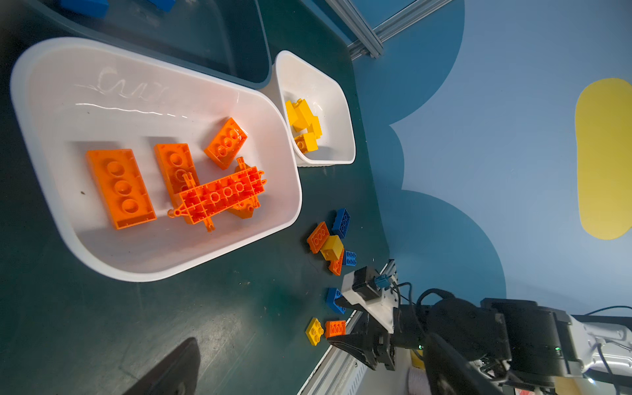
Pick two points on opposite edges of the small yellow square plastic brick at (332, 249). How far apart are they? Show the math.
Physical size ≈ 5.0 cm
Opposite edges: (326, 259), (339, 238)
Apparent size = √((339 − 326)² + (259 − 238)²) = 25 px
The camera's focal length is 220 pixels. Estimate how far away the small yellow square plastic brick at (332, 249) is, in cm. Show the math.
Distance from the camera = focal length × physical size ÷ apparent size = 220 × 5.0 ÷ 25 = 44.0 cm
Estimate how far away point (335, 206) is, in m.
0.537
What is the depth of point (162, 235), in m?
0.227
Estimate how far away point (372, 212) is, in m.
0.739
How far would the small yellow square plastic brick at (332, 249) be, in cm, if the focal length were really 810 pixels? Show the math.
Distance from the camera = focal length × physical size ÷ apparent size = 810 × 5.0 ÷ 25 = 162.0 cm
